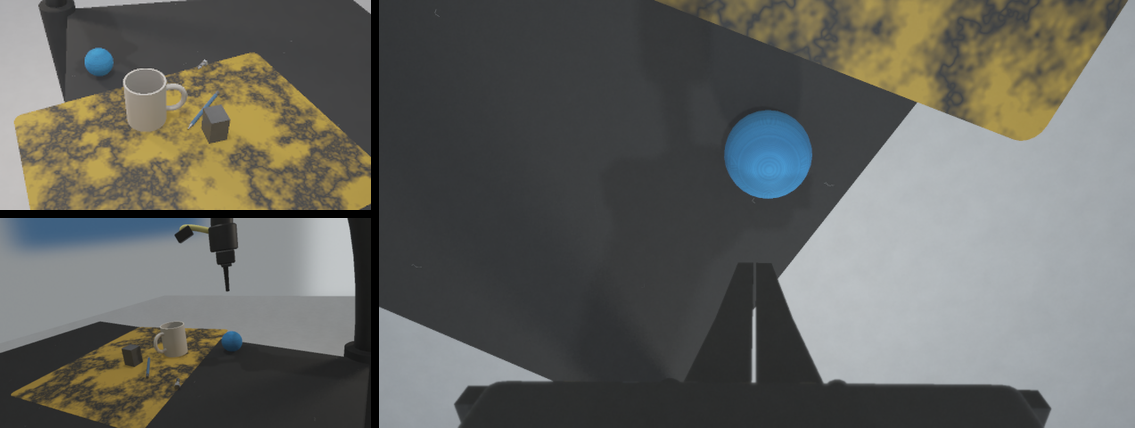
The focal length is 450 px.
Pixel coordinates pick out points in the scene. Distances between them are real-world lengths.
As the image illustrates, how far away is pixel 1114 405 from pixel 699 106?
1.81 metres

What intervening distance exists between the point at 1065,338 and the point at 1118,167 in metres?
0.54

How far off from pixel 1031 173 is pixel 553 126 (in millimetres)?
1153

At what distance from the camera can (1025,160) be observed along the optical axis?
1099 mm

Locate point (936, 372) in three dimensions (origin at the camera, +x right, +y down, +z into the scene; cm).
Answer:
(56.1, 49.7, 139.6)

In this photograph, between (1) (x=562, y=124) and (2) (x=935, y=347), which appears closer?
(1) (x=562, y=124)

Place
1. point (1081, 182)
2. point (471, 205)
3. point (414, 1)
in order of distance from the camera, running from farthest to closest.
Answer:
point (1081, 182) > point (471, 205) > point (414, 1)

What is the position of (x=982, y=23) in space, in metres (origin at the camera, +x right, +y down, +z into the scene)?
(0.142, -0.120, 0.283)

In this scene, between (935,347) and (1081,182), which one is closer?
(1081,182)

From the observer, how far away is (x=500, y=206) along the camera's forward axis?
1.105 ft

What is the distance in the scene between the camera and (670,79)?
297mm

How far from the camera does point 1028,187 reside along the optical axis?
1130mm

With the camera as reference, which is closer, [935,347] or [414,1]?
[414,1]

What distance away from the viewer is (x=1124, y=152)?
3.576 feet

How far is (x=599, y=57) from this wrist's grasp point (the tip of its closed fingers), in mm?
206

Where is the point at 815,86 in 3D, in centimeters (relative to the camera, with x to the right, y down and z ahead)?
(3.9, -8.5, 30.0)

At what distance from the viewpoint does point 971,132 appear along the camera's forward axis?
107.0 cm

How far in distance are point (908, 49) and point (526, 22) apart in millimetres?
245

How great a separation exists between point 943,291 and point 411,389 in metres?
1.67

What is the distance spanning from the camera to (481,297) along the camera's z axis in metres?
0.37

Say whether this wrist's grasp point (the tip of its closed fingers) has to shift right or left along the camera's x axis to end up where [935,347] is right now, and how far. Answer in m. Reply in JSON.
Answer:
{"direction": "right", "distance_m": 0.539}

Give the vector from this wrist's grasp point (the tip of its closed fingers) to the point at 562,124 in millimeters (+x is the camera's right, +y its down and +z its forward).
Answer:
(-134, -83, 149)

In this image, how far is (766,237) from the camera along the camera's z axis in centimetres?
34.8

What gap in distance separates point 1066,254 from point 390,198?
142.4cm

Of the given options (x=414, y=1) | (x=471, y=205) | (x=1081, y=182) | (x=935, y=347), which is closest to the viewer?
(x=414, y=1)

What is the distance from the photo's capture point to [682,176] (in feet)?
1.07
